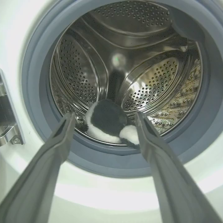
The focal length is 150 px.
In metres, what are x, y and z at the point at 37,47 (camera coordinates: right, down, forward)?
(-0.102, -0.089, 0.201)

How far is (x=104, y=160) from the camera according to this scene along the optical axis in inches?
13.03

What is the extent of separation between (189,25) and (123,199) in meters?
0.36

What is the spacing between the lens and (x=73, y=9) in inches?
7.06

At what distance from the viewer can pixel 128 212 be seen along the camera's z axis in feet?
1.14

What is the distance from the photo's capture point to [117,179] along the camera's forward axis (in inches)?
12.95

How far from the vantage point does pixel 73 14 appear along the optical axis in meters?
0.18

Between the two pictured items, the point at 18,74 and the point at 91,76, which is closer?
the point at 18,74

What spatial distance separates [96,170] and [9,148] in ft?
0.57

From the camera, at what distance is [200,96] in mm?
286

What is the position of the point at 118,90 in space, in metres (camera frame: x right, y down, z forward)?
(0.027, -0.091, 0.654)

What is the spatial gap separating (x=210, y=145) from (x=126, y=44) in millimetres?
443

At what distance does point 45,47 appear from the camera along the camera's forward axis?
202 mm

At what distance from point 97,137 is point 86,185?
120 mm

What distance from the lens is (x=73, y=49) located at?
57.4 centimetres

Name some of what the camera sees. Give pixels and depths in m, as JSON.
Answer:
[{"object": "plush toy", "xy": [106, 117], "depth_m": 0.436}, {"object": "steel drum", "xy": [128, 62], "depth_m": 0.599}]

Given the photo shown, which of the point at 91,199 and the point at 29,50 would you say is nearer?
the point at 29,50

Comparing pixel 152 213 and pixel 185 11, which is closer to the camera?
pixel 185 11
